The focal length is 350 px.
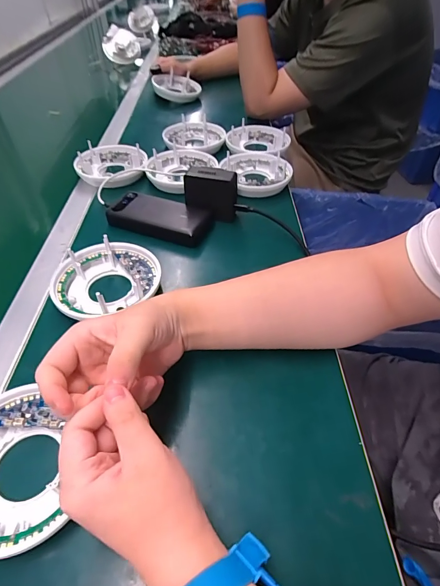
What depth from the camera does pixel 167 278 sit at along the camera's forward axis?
46.0 centimetres

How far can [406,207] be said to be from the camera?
0.853 meters

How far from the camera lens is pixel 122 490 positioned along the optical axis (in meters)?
0.211

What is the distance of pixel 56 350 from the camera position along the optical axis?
26.9cm

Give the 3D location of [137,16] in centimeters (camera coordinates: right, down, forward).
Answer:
(-33.7, -113.3, 142.5)

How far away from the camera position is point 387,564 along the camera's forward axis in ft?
0.841

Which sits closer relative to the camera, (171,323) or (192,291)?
(171,323)

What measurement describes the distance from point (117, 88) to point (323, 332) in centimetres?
124.7

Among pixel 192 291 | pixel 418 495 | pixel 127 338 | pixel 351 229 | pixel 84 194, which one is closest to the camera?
pixel 127 338

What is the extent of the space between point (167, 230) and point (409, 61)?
2.500 feet

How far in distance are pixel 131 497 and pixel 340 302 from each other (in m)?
0.255

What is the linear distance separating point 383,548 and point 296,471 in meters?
0.079

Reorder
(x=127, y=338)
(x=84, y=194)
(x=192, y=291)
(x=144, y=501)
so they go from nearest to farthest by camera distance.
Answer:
(x=144, y=501) < (x=127, y=338) < (x=192, y=291) < (x=84, y=194)

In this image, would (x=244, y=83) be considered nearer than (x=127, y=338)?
No

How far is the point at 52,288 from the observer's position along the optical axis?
16.72 inches

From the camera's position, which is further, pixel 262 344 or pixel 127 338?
pixel 262 344

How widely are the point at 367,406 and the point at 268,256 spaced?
24.7 centimetres

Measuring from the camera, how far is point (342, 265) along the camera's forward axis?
369 millimetres

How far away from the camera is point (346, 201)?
0.889 metres

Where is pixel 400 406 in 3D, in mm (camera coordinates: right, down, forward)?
(240, 151, 462)

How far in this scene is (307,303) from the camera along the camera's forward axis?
0.354m

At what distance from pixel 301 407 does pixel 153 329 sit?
0.166 metres

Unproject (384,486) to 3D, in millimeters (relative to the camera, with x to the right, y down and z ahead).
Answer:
(213, 252, 451)
